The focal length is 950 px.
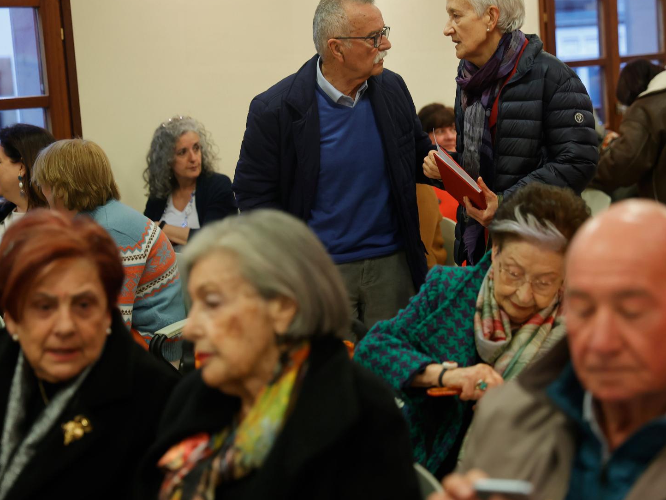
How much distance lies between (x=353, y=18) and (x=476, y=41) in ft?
1.45

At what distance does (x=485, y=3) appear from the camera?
10.8ft

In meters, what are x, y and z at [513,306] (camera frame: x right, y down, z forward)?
(0.44, 0.14, 2.30)

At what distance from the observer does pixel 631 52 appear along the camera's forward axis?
332 inches

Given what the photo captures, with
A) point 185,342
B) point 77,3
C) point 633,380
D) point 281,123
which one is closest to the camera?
point 633,380

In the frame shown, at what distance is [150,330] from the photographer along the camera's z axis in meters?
3.55

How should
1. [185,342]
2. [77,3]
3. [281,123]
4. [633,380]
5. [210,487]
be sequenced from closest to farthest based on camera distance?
[633,380] → [210,487] → [185,342] → [281,123] → [77,3]

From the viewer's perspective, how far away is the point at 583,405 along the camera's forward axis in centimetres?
140

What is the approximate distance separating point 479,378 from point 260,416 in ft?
2.31

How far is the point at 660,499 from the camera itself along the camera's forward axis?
1.25 meters

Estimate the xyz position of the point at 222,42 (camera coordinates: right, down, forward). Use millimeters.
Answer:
(-672, -1271, 5883)

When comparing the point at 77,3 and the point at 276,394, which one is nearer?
the point at 276,394

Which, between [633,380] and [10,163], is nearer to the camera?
[633,380]

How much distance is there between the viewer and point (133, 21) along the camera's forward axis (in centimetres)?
556

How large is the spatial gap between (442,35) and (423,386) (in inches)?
201

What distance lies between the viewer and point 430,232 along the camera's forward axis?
4361mm

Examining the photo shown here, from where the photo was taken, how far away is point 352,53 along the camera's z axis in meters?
3.40

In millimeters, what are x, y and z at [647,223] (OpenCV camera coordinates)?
(420, -35, 1254)

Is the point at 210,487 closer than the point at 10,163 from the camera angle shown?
Yes

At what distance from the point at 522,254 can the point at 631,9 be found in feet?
22.6

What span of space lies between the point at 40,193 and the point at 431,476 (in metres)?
2.82

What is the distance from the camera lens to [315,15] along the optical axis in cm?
347

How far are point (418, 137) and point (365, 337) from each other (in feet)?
4.77
